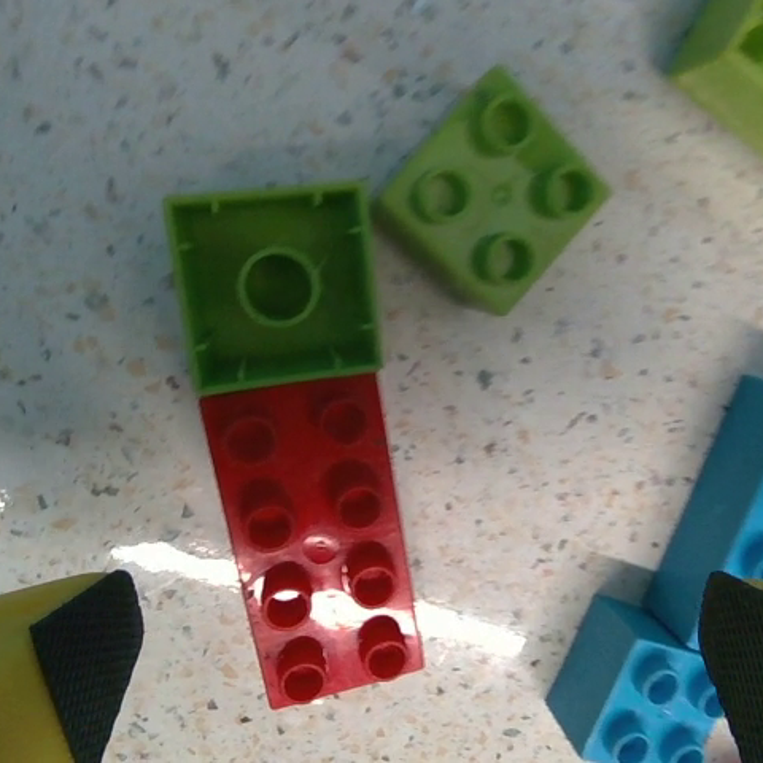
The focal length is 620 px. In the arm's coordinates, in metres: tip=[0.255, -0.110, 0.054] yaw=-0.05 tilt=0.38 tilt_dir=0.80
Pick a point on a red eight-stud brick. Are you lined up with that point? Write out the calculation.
Red eight-stud brick: pixel (312, 533)
Spot straight below the gripper: (386, 537)
Offset right in the image: about -0.014 m
Offset up in the image: about 0.001 m
Image right, in the arm's axes = (cos(yaw), sin(yaw)) = (cos(-0.05), sin(-0.05)) = (0.999, -0.050)
Image up, in the arm's axes = (-sin(yaw), cos(yaw)) = (0.050, 0.999)
Move = offset right * image right + offset up * image up = -0.014 * (0.999, -0.050) + 0.001 * (0.050, 0.999) = (-0.014, 0.002) m
Target = tip + move = (0.255, -0.110) + (-0.014, 0.002) = (0.241, -0.108) m
Distance to move = sqrt((-0.014)^2 + 0.002^2) = 0.014 m
Lined up (within 0.02 m)? 0.014 < 0.02, so yes
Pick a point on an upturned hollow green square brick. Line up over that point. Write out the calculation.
Upturned hollow green square brick: pixel (272, 288)
Spot straight below the gripper: (386, 537)
Offset right in the image: about -0.019 m
Offset up in the image: about 0.047 m
Image right, in the arm's axes = (cos(yaw), sin(yaw)) = (cos(-0.05), sin(-0.05)) = (0.999, -0.050)
Image up, in the arm's axes = (-sin(yaw), cos(yaw)) = (0.050, 0.999)
Move = offset right * image right + offset up * image up = -0.019 * (0.999, -0.050) + 0.047 * (0.050, 0.999) = (-0.017, 0.048) m
Target = tip + move = (0.255, -0.110) + (-0.017, 0.048) = (0.238, -0.062) m
Distance to move = sqrt((-0.017)^2 + 0.048^2) = 0.051 m
Lined up before moving (within 0.02 m)? 0.051 >= 0.02, so no
